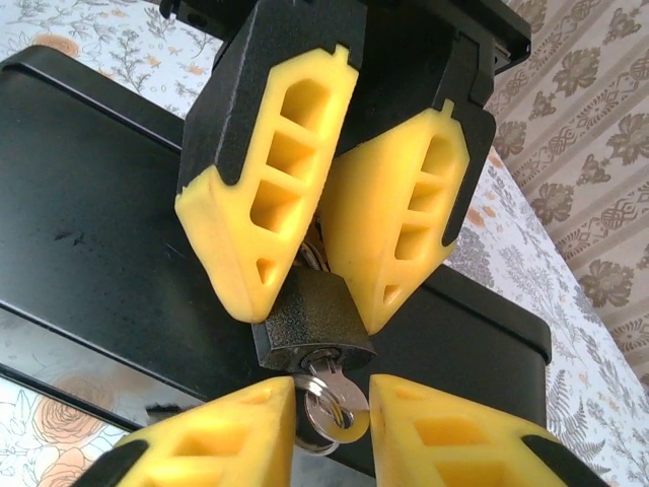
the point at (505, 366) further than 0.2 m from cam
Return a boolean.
false
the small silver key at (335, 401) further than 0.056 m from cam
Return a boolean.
true
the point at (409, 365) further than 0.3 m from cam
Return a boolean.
false
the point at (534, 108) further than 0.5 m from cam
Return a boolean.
true
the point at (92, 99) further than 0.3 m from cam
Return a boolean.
false
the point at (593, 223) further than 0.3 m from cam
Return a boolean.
true
